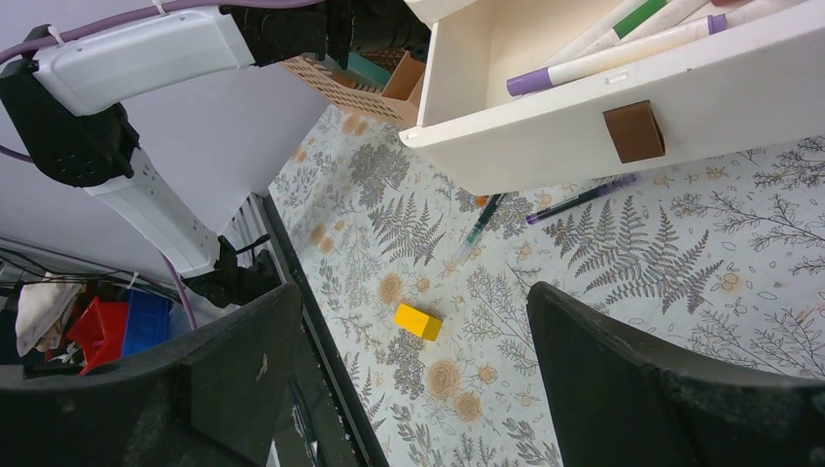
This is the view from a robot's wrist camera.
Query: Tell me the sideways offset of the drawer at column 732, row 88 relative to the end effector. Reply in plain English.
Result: 13.2 cm right, more or less.
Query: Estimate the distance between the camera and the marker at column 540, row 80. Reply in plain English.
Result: It's 25.5 cm away.
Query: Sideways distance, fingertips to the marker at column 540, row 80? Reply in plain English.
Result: That's 7.6 cm right.
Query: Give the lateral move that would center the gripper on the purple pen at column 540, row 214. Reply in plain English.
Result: Just about 13.1 cm right.
